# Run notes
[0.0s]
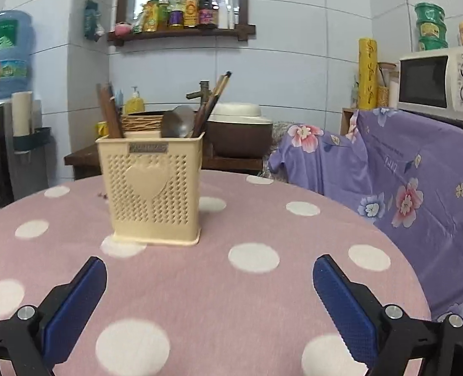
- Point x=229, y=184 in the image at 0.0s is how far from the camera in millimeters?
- 639 millimetres.
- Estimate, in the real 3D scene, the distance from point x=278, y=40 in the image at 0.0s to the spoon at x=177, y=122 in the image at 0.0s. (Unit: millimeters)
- 1112 millimetres.
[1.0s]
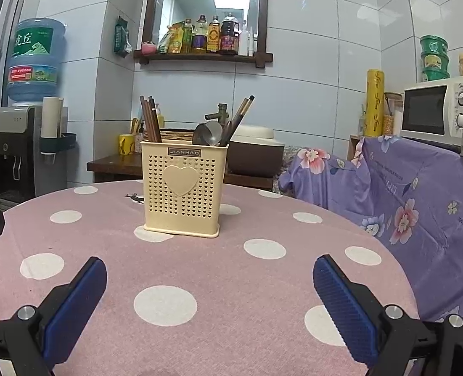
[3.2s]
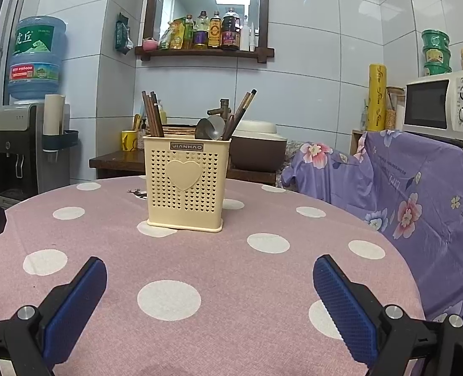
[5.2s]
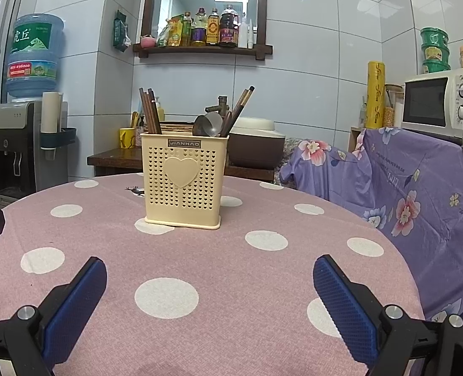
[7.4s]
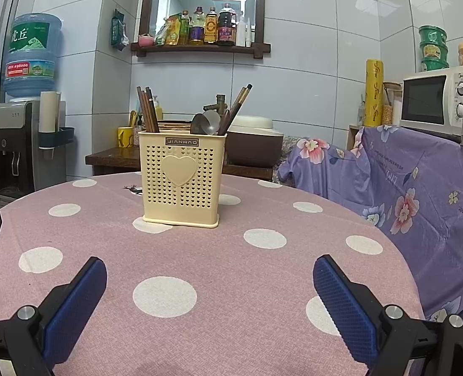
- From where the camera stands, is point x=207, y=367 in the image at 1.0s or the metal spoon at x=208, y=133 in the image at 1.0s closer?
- Point x=207, y=367 in the image at 1.0s.
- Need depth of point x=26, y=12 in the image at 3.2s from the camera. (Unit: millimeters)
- 797 millimetres.
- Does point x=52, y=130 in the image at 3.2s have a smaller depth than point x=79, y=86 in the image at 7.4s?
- Yes.
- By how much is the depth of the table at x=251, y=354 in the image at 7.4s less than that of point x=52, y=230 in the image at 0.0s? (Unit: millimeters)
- 177 millimetres.
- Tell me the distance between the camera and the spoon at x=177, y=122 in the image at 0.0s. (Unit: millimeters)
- 356 millimetres.
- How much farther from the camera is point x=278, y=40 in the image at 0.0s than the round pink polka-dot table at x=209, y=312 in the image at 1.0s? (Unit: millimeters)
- 921 millimetres.
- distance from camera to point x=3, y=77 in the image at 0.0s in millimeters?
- 643 millimetres.
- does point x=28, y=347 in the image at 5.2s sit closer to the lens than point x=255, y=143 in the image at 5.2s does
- Yes.
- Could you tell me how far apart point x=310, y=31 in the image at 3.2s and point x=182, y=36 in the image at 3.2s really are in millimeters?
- 724 millimetres.
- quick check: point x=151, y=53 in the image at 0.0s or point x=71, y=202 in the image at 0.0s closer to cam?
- Point x=71, y=202 in the image at 0.0s.
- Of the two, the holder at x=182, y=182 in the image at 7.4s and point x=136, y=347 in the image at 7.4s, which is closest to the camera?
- Point x=136, y=347 in the image at 7.4s.
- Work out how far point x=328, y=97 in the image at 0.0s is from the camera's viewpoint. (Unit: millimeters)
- 1278 millimetres.
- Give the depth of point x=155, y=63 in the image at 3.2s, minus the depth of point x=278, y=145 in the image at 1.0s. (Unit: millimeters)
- 380 millimetres.
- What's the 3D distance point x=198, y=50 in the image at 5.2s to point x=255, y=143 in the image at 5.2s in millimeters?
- 700 millimetres.
